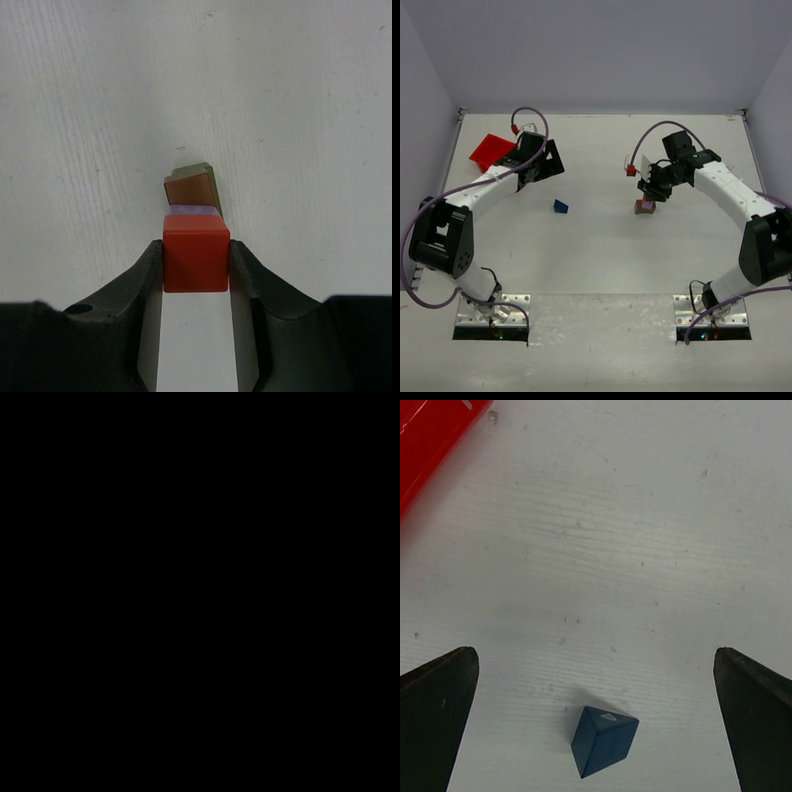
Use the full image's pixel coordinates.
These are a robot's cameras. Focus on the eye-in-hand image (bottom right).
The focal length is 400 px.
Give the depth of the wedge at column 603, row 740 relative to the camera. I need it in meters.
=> 0.226 m, roughly.
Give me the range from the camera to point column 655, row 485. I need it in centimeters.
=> Point column 655, row 485 sits about 24.9 cm away.
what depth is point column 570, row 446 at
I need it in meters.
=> The camera is 0.236 m from point column 570, row 446.
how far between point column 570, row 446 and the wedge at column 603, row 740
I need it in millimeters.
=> Approximately 174 mm.
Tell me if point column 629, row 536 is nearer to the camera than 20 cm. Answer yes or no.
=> no
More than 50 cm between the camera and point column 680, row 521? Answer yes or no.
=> no
